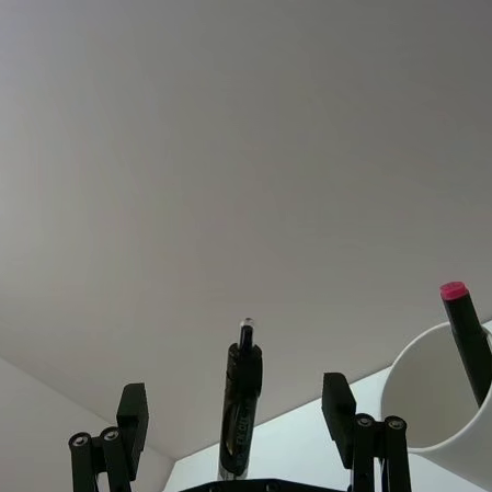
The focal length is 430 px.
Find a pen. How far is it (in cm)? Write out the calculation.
Location: (240, 407)
Endpoints: (223, 399), (256, 402)
Apparent size = sqrt((256 - 223)^2 + (402 - 399)^2) = 33 px
Physical size: about 1.2 cm
Depth = focal length * physical size / apparent size = 430 * 1.2 / 33 = 15.6 cm
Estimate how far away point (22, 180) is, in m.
0.475
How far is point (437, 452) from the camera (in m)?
0.232
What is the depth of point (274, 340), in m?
0.534
